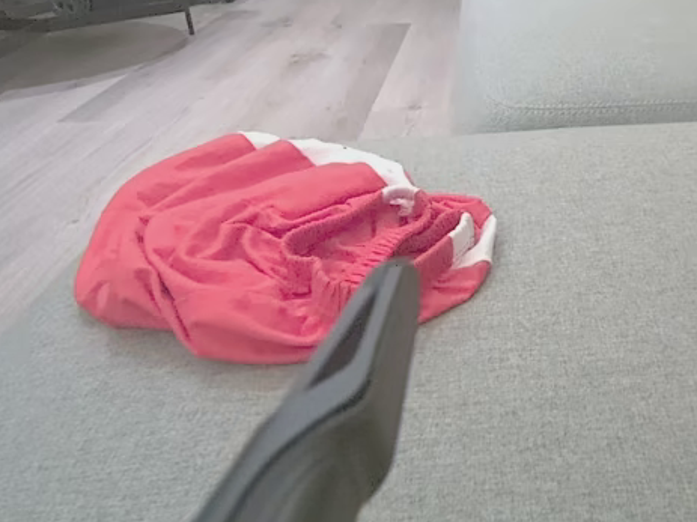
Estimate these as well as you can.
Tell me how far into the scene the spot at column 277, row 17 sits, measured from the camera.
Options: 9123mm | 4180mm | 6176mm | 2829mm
2829mm
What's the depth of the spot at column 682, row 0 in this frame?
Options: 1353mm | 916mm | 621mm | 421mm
916mm
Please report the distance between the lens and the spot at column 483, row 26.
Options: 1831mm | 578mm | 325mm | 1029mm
1029mm
